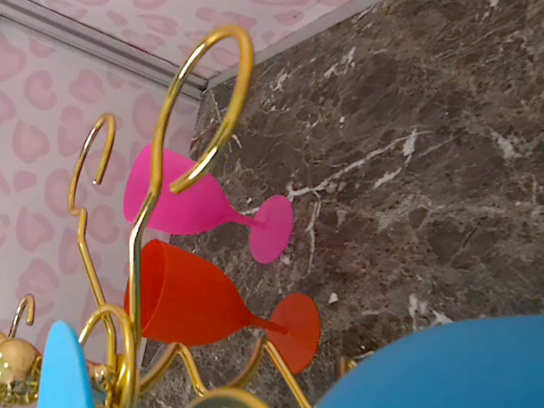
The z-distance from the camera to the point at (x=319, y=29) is 27.6 inches.
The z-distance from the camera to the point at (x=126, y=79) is 35.4 inches.
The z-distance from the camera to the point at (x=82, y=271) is 33.1 inches.
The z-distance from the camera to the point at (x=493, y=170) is 18.5 inches.
